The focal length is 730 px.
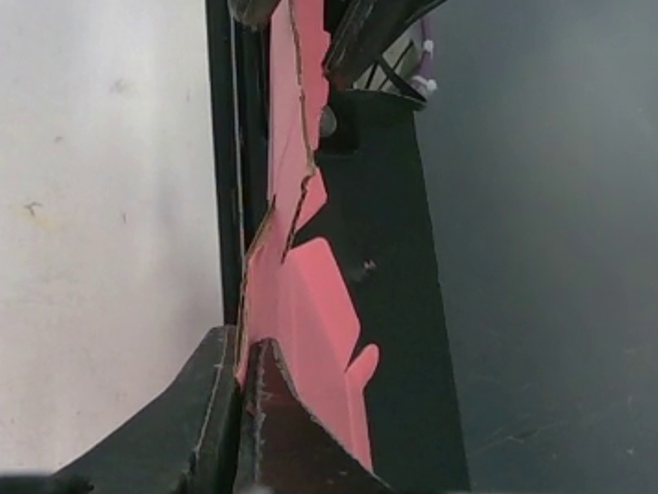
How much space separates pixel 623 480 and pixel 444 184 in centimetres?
23.6

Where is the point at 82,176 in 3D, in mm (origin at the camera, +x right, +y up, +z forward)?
(-137, 39, 394)

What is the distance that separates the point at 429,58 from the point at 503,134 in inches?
3.27

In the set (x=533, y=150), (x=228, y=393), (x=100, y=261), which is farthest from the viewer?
(x=533, y=150)

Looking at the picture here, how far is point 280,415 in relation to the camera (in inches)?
3.84

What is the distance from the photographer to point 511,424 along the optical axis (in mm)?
475

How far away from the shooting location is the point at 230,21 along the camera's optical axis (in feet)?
1.62

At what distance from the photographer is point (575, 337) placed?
535mm

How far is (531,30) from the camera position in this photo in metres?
0.66

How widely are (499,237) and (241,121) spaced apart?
0.21 m

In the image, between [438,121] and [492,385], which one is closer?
[492,385]

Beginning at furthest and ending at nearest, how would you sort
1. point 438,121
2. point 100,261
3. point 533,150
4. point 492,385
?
point 533,150 → point 438,121 → point 492,385 → point 100,261

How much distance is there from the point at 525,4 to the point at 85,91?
1.411 ft

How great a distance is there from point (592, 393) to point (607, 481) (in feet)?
0.20

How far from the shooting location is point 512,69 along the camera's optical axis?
0.63 m

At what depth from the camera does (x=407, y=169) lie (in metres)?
0.52

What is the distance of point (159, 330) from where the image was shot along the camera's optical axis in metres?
0.38

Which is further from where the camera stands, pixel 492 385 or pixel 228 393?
pixel 492 385

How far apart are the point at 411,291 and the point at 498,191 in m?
0.13

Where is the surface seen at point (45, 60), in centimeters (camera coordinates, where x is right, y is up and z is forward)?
(-16.5, 10.8, 41.1)

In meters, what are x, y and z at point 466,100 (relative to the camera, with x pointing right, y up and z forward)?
(0.106, 0.114, 0.581)

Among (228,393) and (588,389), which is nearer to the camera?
(228,393)

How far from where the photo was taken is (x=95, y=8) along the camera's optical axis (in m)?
0.44
